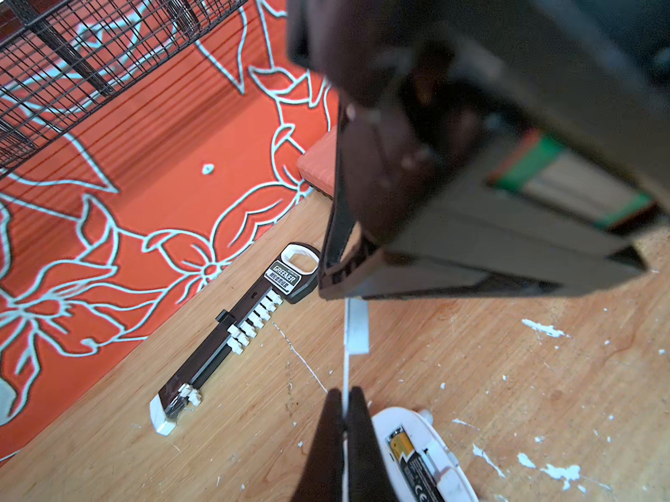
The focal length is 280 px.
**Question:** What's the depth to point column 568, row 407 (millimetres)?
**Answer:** 187 mm.

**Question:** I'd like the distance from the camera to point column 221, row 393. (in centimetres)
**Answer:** 34.6 cm.

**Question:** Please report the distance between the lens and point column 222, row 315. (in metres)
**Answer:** 0.385 m.

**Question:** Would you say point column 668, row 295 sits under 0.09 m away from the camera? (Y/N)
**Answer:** N.

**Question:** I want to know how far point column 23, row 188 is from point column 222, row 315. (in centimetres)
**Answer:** 29.3 cm.

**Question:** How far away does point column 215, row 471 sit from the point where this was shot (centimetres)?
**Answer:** 28.9 cm.

